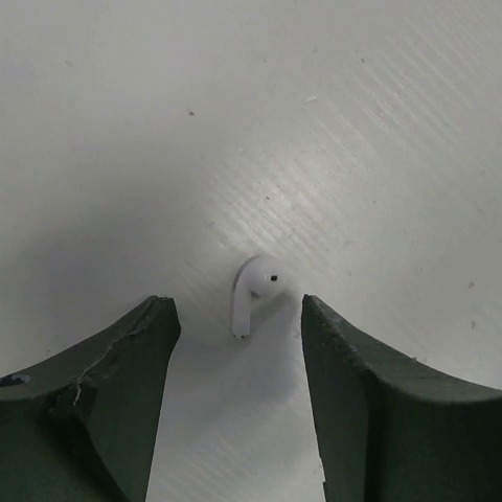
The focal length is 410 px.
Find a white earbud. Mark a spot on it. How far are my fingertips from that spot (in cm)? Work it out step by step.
Where the fingertips would meet: at (234, 304), depth ~ 14.9 cm
White earbud: at (253, 292), depth ~ 15.5 cm
Ahead = object depth - fingertip depth = 15.5 - 14.9 = 0.6 cm
Right of the fingertips ~ 0.7 cm
Down from the fingertips ~ -0.4 cm
Straight-line distance = sqrt(ahead**2 + right**2 + down**2) = sqrt(0.6**2 + 0.7**2 + (-0.4)**2) = 1.0 cm
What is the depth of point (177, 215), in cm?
15.1
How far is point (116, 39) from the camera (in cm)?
14.4
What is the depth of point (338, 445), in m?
0.095
